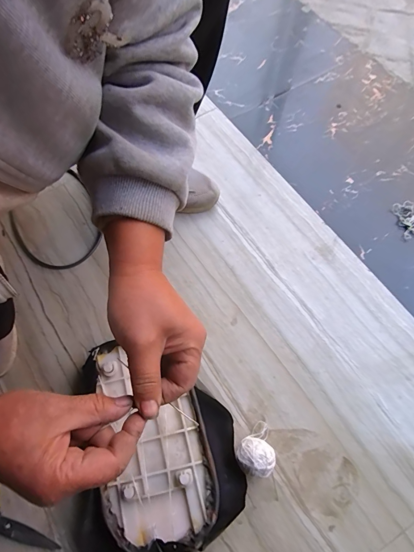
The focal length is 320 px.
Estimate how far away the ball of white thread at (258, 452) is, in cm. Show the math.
Edges: (260, 420), (261, 478)
True size ≈ 8.3 cm
Size in the image = √((261 - 260)² + (478 - 420)²) = 58 px
Distance = focal length × true size / size in the image = 320 × 8.3 / 58 = 45.8 cm
